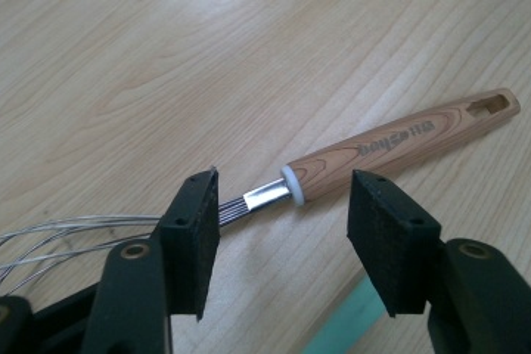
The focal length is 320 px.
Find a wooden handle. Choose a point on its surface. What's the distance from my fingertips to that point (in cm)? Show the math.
Where the fingertips would meet: pixel (280, 198), depth ≈ 11.4 cm
Wooden handle: pixel (379, 151), depth ≈ 14.8 cm
Ahead = object depth - fingertip depth = 14.8 - 11.4 = 3.4 cm
Right of the fingertips ≈ 4.9 cm
Down from the fingertips ≈ -1.9 cm
Distance = √(ahead² + right² + down²) = √(3.4² + 4.9² + (-1.9)²) = 6.3 cm
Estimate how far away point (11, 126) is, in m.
0.201
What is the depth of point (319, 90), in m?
0.184
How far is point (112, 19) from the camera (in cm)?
22.1
